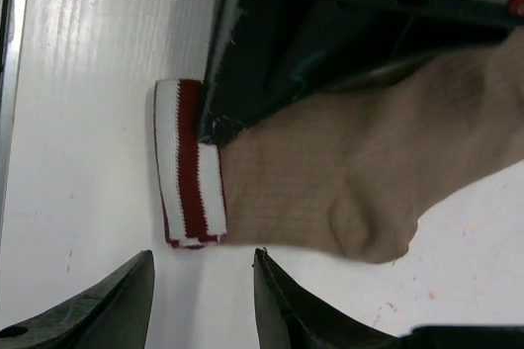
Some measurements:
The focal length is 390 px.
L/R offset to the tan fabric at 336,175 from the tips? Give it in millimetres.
It comes to 70 mm right.
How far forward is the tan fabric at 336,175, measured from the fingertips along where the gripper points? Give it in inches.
Around 2.7 in forward.
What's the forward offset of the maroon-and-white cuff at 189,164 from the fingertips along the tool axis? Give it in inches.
Approximately 2.1 in.
